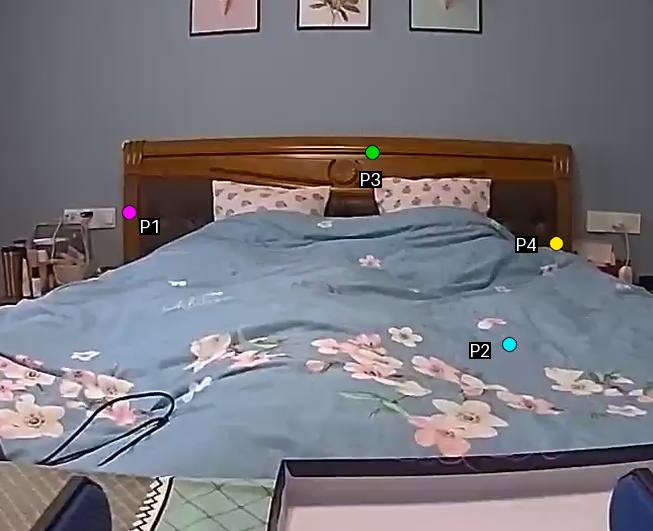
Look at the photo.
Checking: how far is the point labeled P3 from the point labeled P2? about 4.6 feet
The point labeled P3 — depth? about 7.9 feet
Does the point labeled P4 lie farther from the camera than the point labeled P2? yes
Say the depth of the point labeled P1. about 8.0 feet
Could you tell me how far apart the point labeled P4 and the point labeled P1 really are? about 5.6 feet
